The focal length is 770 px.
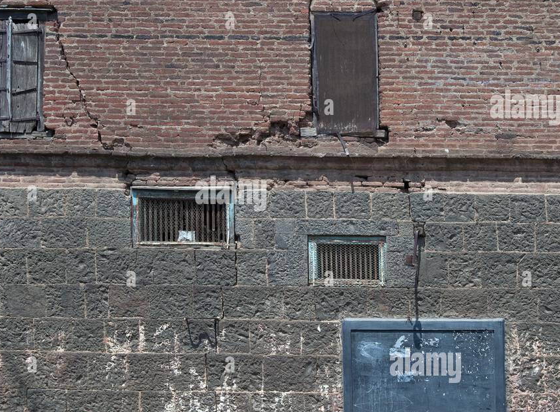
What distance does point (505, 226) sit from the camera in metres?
8.34

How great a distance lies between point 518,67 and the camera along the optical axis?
859 cm

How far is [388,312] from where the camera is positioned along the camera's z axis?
8166mm

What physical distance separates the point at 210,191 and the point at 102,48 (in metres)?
1.96

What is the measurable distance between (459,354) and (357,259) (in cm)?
144

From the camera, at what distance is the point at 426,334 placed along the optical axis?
815 centimetres

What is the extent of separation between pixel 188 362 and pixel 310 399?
1328 millimetres

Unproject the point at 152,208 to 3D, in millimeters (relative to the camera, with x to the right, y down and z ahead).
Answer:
(-1371, 25, 8212)

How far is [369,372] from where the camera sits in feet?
26.4

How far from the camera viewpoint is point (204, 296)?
318 inches

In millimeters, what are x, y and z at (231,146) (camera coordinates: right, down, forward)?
(-519, -634, 8306)

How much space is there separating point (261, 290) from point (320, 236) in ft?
2.79

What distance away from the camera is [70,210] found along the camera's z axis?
26.5 feet

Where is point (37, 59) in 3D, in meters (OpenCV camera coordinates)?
(-2.65, -1.60, 8.33)

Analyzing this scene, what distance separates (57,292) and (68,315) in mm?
275

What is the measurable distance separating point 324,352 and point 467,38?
12.2 ft

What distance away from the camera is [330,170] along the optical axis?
835cm

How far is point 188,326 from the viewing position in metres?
8.02
